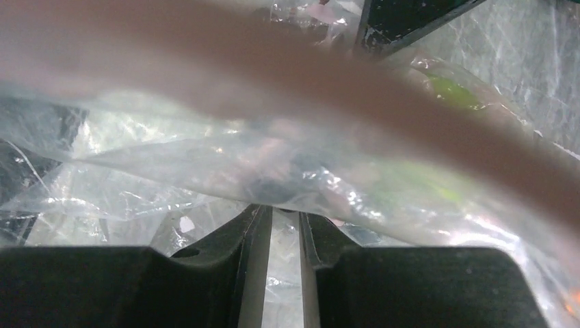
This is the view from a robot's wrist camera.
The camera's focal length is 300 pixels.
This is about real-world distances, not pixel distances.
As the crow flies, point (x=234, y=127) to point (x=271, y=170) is 3.5 cm.
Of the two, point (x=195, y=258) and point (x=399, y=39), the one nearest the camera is point (x=195, y=258).
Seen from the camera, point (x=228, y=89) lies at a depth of 18.1 cm.
